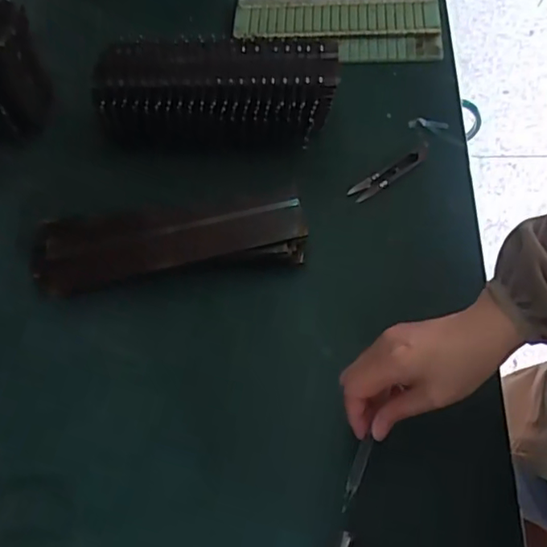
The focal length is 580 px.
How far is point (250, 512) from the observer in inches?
19.93

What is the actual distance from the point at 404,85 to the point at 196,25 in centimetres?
30.8

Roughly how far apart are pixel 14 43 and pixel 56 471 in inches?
17.02

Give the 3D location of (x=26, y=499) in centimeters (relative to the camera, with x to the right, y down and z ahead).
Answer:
(-22.3, 20.3, 52.6)

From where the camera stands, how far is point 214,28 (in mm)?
816

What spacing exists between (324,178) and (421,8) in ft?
0.94

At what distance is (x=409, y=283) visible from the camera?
60.2 cm

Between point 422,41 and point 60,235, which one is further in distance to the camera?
point 422,41

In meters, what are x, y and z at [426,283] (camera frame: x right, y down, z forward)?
(0.157, 0.010, 0.600)

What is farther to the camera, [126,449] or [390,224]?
[390,224]

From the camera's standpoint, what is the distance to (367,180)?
0.66 m

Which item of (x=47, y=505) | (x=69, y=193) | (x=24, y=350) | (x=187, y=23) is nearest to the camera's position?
(x=47, y=505)

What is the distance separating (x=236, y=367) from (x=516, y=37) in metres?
1.63

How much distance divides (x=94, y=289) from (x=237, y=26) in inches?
15.97

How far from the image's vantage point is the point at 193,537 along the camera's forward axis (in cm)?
49.9

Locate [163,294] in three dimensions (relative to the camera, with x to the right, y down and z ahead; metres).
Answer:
(-0.109, 0.021, 0.583)

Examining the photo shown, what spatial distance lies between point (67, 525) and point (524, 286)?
0.42m

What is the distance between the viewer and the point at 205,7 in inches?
32.03

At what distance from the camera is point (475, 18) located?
1.79 meters

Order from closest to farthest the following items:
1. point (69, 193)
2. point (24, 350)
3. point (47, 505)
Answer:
point (47, 505)
point (24, 350)
point (69, 193)

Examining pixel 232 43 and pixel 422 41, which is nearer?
pixel 232 43

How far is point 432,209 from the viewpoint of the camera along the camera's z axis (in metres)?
0.63

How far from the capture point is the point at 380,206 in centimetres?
63.7
